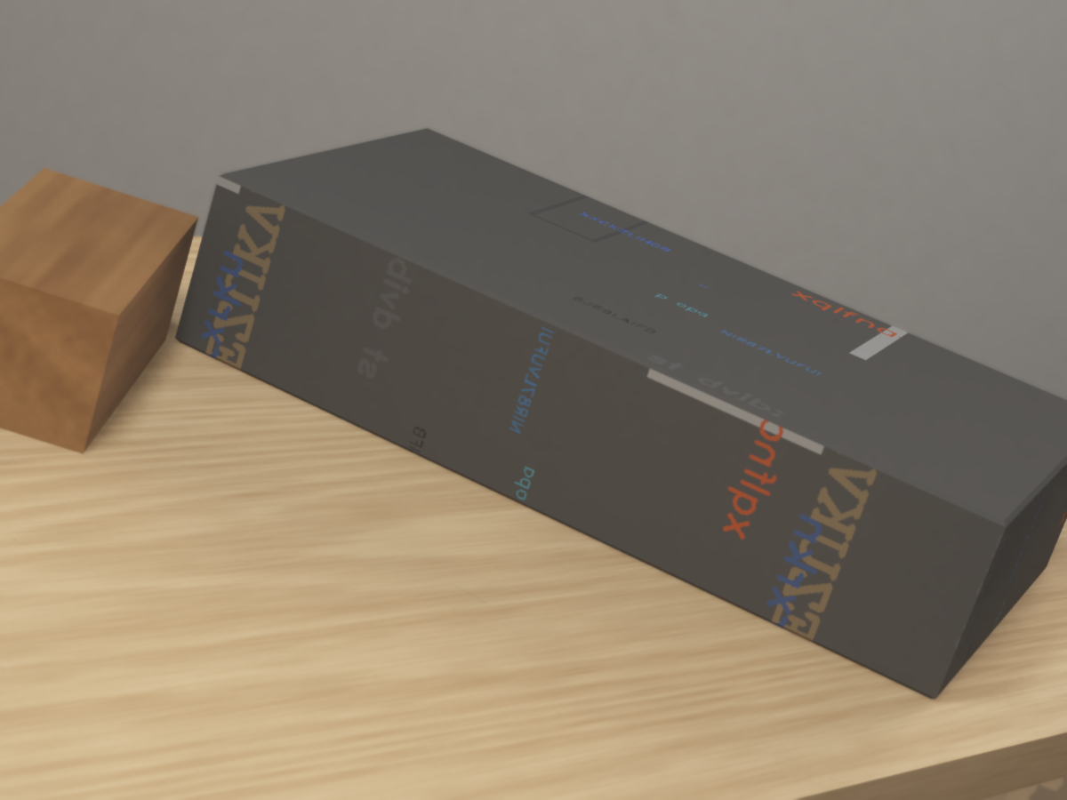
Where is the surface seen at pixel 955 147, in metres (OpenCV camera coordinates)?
(0.775, -0.465, 4.459)

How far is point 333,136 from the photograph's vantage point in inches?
155.84

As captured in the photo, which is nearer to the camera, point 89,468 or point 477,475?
point 89,468

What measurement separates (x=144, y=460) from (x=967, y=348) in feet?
14.296

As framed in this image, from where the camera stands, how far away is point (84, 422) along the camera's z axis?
1.353 feet

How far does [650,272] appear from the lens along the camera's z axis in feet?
1.603

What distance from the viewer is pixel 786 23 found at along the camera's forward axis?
13.785ft

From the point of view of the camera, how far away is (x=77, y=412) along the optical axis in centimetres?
41.2

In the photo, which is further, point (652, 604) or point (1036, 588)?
point (1036, 588)

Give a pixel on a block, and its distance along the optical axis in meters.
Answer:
[82,302], 0.406 meters

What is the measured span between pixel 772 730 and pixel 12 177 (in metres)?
3.506

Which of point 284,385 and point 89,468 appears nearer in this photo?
point 89,468

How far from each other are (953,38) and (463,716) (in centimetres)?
411.6

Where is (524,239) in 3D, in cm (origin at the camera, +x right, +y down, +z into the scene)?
(-0.2, -3.2, 48.3)

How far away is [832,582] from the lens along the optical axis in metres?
0.429

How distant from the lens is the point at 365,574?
40.4cm

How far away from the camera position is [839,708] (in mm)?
411

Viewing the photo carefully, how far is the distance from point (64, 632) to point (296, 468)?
88 mm
